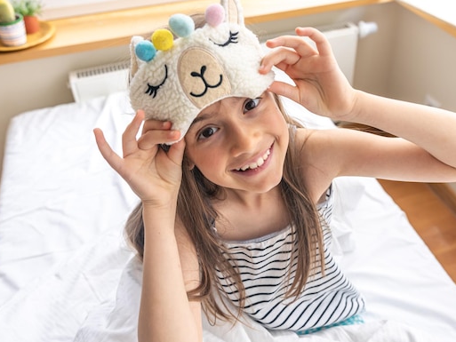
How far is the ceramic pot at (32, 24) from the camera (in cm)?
160.6
